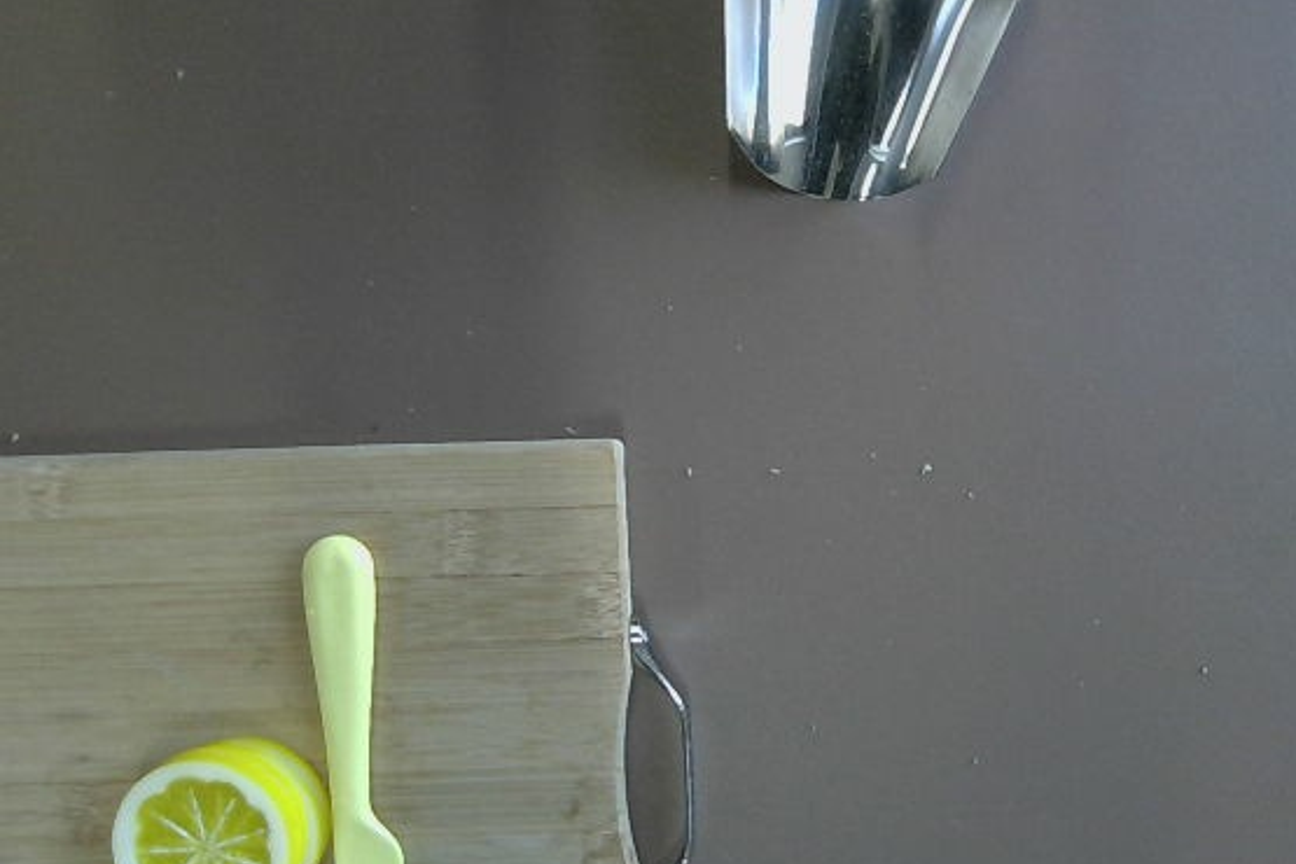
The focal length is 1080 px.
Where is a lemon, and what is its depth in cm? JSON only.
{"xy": [220, 830], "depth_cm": 34.6}
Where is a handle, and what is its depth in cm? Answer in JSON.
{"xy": [339, 566], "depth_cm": 34.6}
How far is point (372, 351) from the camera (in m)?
0.36
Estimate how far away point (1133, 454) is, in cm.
36.8
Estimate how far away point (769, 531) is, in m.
0.37
